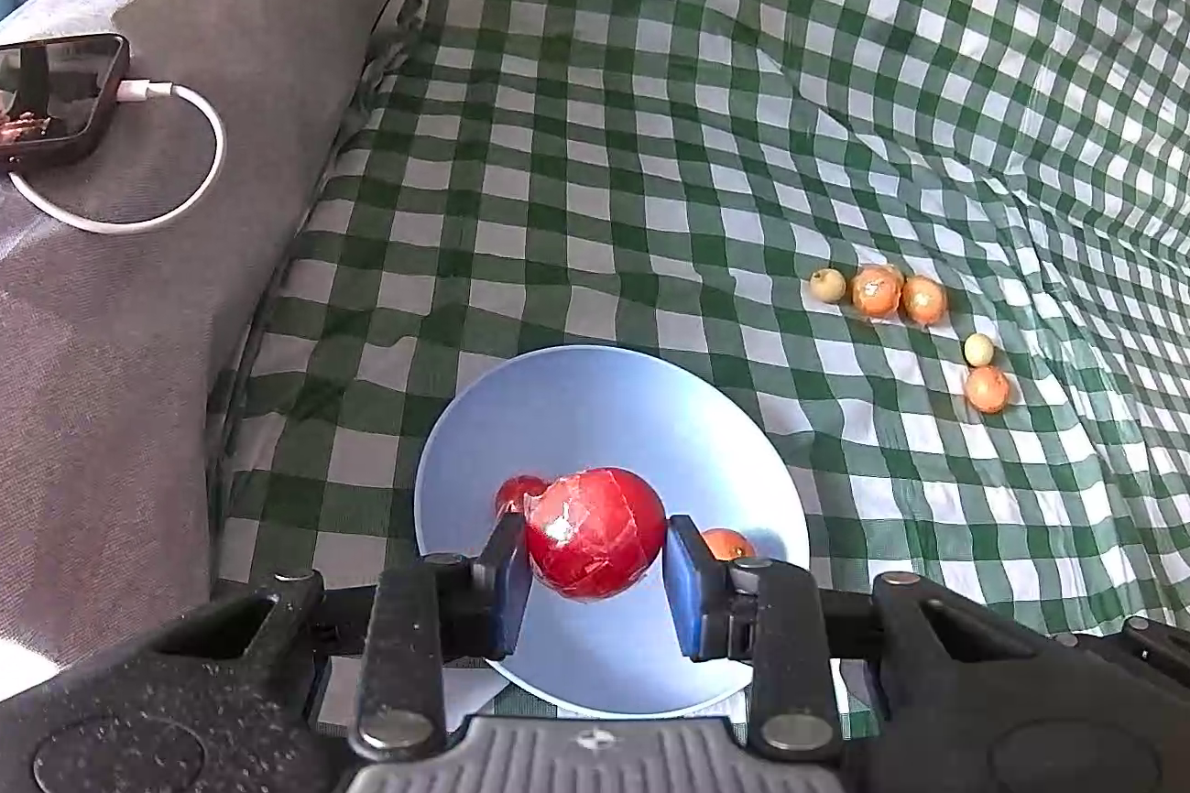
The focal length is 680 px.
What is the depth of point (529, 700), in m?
0.272
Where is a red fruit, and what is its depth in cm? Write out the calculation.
Position in the image: (597, 529)
Opposite edges: (529, 533), (664, 533)
Size in pixels = 664 - 529 = 135 px
Real size ~ 2.7 cm
Distance from the camera = focal length * real size / size in pixels = 680 * 2.7 / 135 = 13.6 cm
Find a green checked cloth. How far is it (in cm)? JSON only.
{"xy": [765, 21], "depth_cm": 59.2}
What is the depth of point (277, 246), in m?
0.326
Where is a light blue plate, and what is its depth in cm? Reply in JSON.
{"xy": [562, 409], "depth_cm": 35.5}
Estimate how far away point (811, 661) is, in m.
0.073
